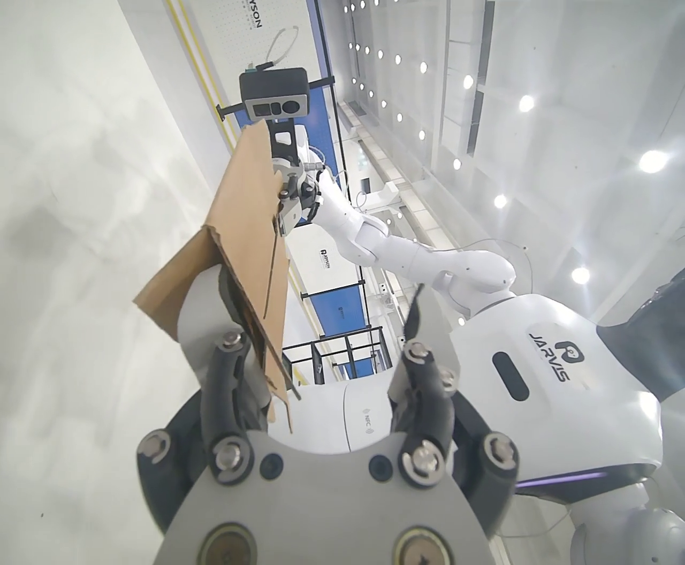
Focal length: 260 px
What is the distance between the surface at (424, 412) and the surface at (230, 43), measured point to point, in feet? No need to be exact. Tell me briefly.
I'd say 10 ft.
Which is at less depth: the surface at (439, 269) or the surface at (424, 412)? Tell me briefly.
The surface at (424, 412), by the look of it.
nearer the camera? the surface at (311, 322) or the surface at (230, 43)
Tell me briefly.
the surface at (230, 43)
What's the distance between the surface at (311, 322) and the surface at (464, 69), in feet? No need to be exact. Tell me briefly.
The distance is about 16 ft.
